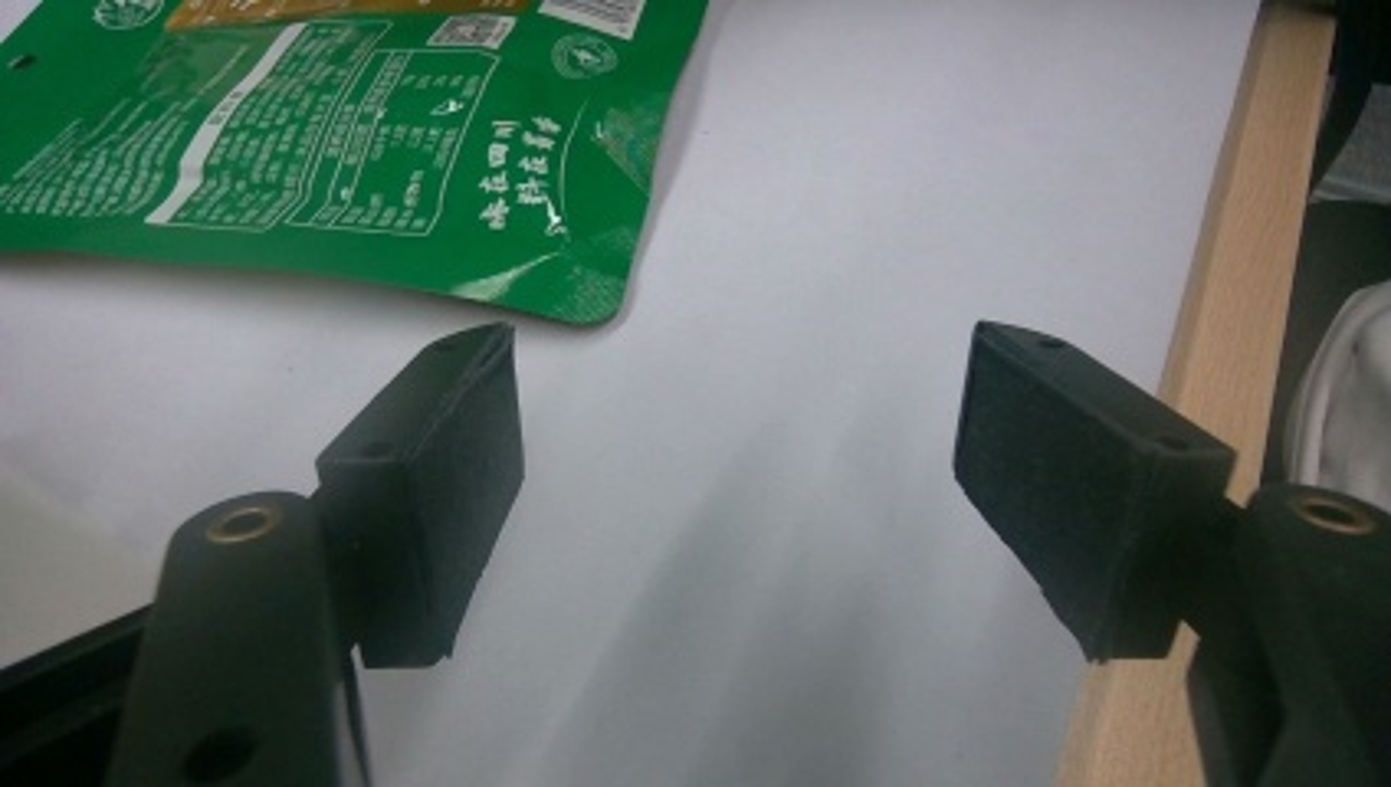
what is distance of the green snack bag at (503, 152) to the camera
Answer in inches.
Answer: About 7.0 in.
